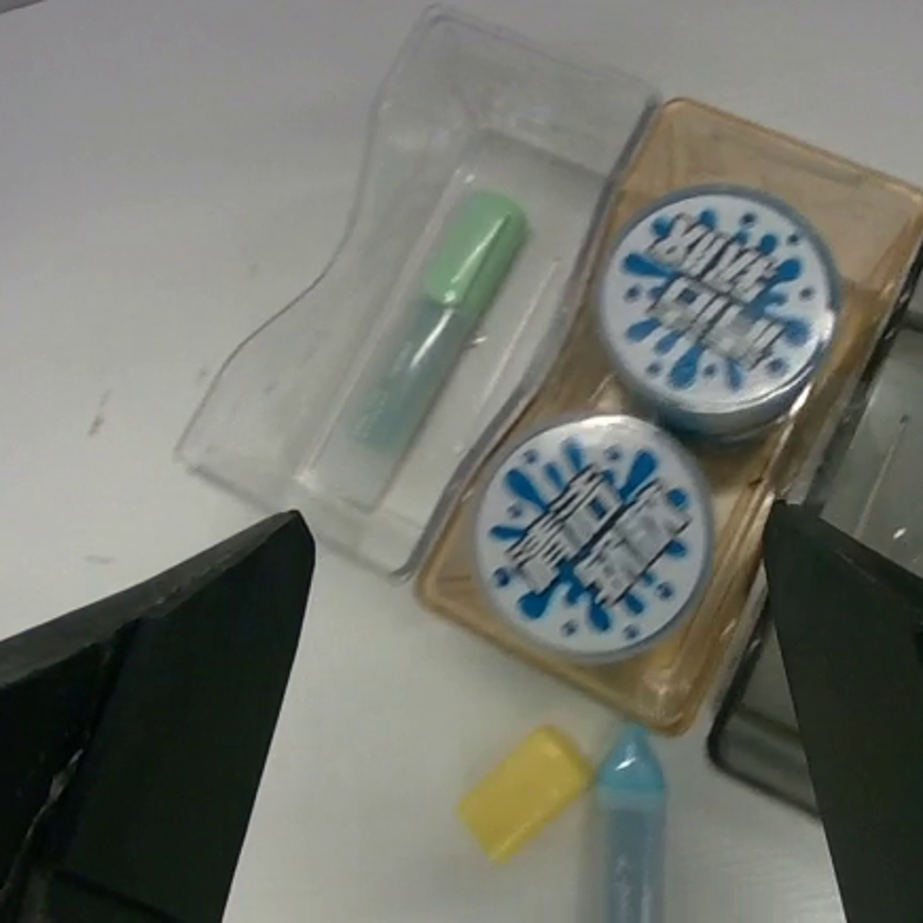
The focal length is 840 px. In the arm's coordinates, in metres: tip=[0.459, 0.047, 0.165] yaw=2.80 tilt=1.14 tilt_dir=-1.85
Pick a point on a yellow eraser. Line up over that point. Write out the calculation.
Yellow eraser: pixel (545, 773)
Going straight down, the gripper lands at: (580, 561)
Error right in the picture ≈ -0.021 m
Error up in the picture ≈ -0.058 m
Picture right, in the arm's axes = (cos(yaw), sin(yaw)) = (cos(2.80), sin(2.80)) = (-0.942, 0.335)
Picture up, in the arm's axes = (-sin(yaw), cos(yaw)) = (-0.335, -0.942)
Move = error right * picture right + error up * picture up = -0.021 * (-0.942, 0.335) + (-0.058) * (-0.335, -0.942) = (0.039, 0.048) m
Goal = tip + move = (0.459, 0.047) + (0.039, 0.048) = (0.498, 0.095) m
Distance to move = sqrt(0.039^2 + 0.048^2) = 0.062 m
Lined up before moving (within 0.02 m)? 0.062 >= 0.02, so no
